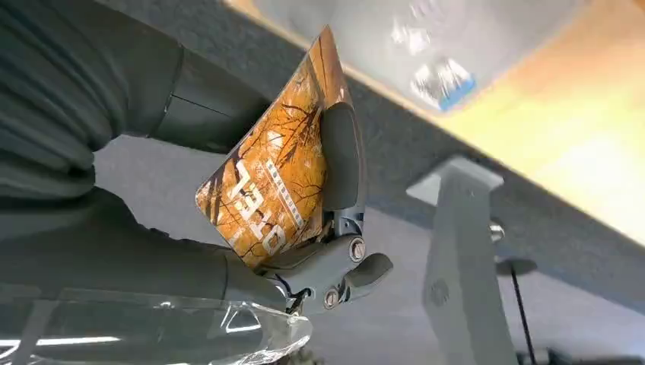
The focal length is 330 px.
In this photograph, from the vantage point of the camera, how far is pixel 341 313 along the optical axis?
11.129ft

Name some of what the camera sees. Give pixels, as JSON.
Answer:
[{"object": "card", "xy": [278, 179]}]

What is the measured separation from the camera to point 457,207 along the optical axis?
1275mm

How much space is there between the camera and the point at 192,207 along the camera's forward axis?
1.890 meters
